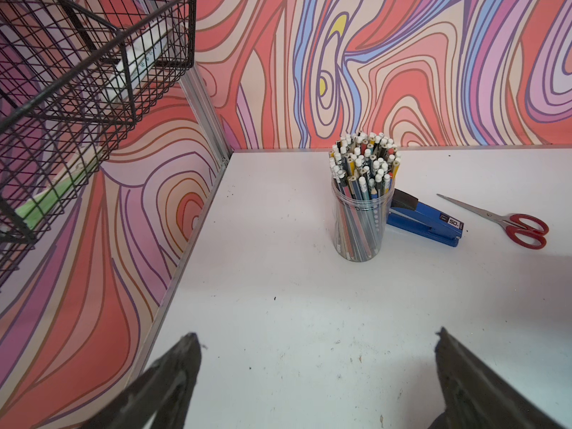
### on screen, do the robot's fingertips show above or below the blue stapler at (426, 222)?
In the shot, the robot's fingertips are below the blue stapler at (426, 222).

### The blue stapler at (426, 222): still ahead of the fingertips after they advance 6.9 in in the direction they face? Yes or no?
Yes

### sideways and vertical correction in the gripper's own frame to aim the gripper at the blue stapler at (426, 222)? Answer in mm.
Aligning the claw with the blue stapler at (426, 222) in the gripper frame takes 189 mm right and 112 mm down.

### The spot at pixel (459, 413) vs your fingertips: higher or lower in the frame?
In the frame, the spot at pixel (459, 413) appears lower than the fingertips.

